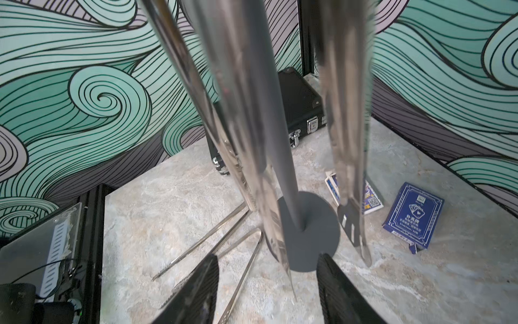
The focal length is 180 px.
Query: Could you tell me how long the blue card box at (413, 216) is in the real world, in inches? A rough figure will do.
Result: Best guess, 4 in.
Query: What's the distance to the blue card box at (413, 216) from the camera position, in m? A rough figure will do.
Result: Approximately 0.31 m.
